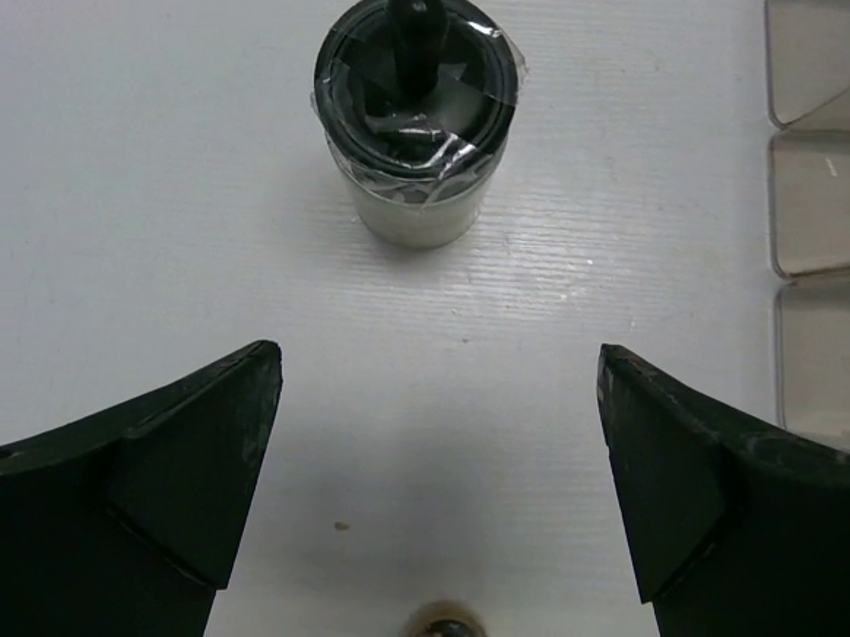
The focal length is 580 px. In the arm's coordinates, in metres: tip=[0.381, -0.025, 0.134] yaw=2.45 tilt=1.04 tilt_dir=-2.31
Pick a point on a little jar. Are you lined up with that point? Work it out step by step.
Little jar: pixel (416, 126)
Going straight down, the gripper lands at: (425, 367)
Gap right in the picture ≈ -0.006 m
Gap up in the picture ≈ 0.067 m
Picture right, in the arm's axes = (cos(yaw), sin(yaw)) = (cos(2.45), sin(2.45)) = (-0.770, 0.638)
Picture up, in the arm's axes = (-sin(yaw), cos(yaw)) = (-0.638, -0.770)
Move = gap right × picture right + gap up × picture up = -0.006 × (-0.770, 0.638) + 0.067 × (-0.638, -0.770) = (-0.038, -0.055) m
Target = tip + move = (0.381, -0.025) + (-0.038, -0.055) = (0.343, -0.080) m
Distance to move = √((-0.038)² + (-0.055)²) = 0.067 m
Lined up (within 0.02 m)? 0.067 ≥ 0.02, so no
